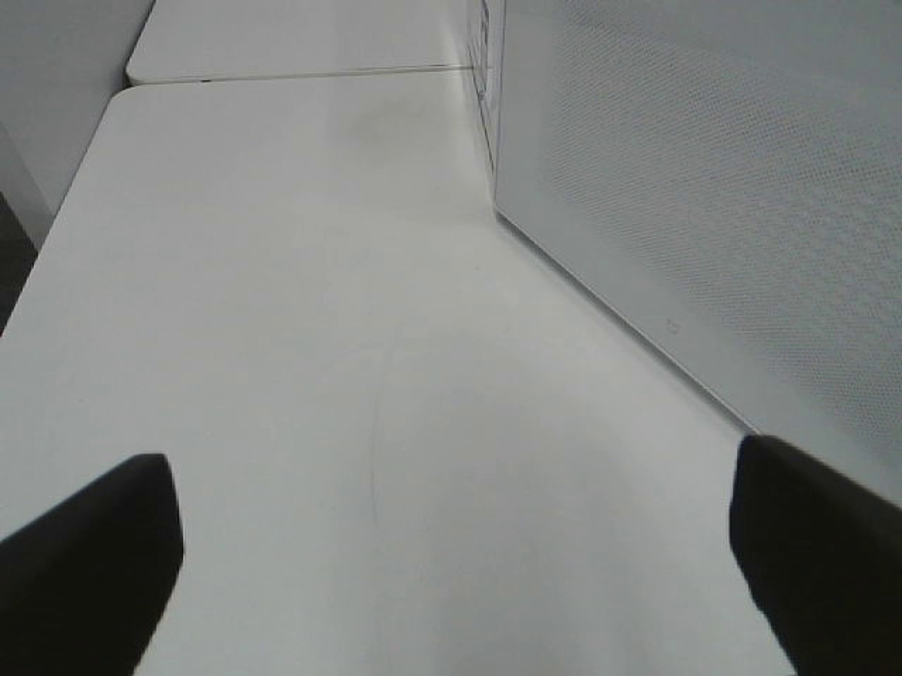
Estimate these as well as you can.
In the end effector frame, what up/down move lines me up with the white microwave at (x=696, y=154)? -> 19 mm up.
Forward distance along the tool axis, fingertips to the white microwave at (x=696, y=154)? -> Approx. 261 mm.
Which way to the white microwave at (x=696, y=154) from the tool tip, left or right? -> Right.
